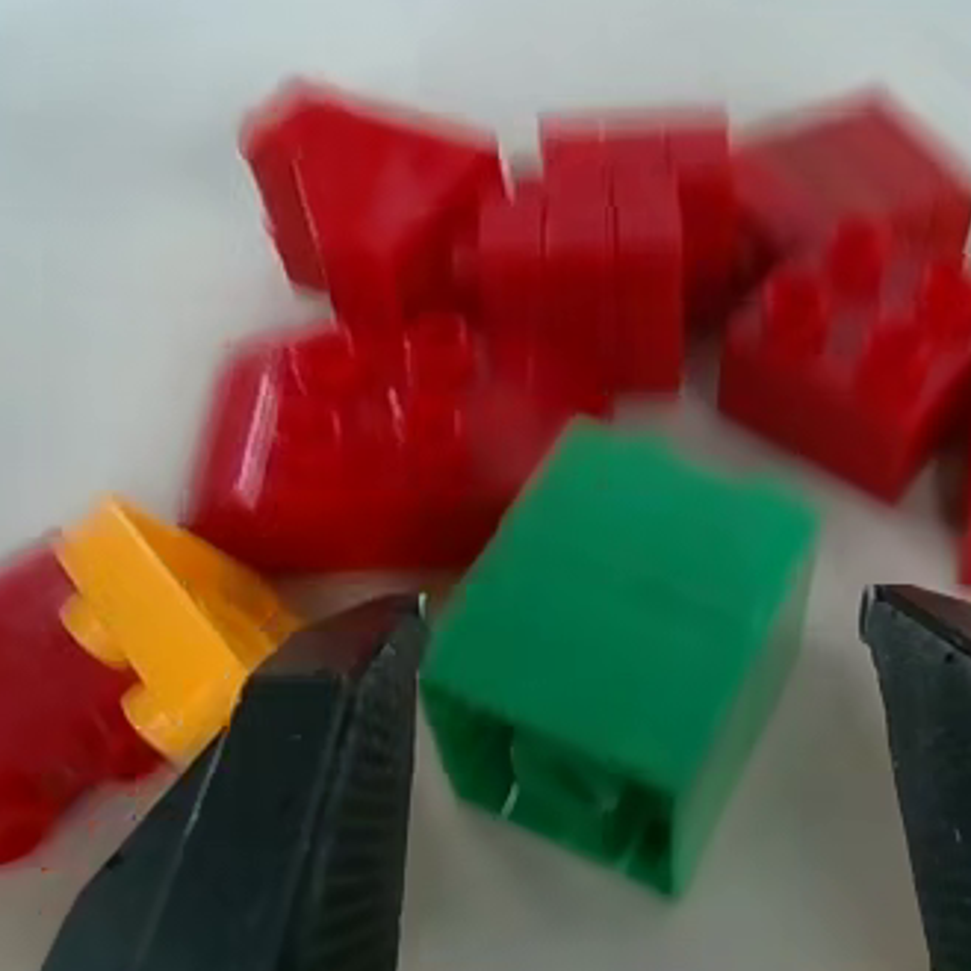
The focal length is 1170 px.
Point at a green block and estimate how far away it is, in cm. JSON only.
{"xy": [624, 644], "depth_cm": 11.4}
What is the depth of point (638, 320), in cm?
15.8
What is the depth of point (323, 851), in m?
0.064
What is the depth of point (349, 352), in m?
0.153
